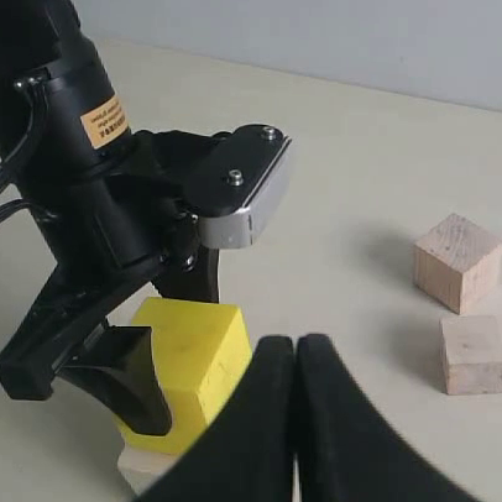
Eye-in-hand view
Which way in the image should the smallest tan cube at (x=475, y=355) be dragged so it ends up nearer the yellow cube at (x=199, y=339), right or left?
Answer: Left.
Suppose an object were set at the exact midpoint of the smallest tan cube at (x=475, y=355) and the yellow cube at (x=199, y=339). Would it show up left of the smallest tan cube at (x=475, y=355) in the image?
Answer: Yes.
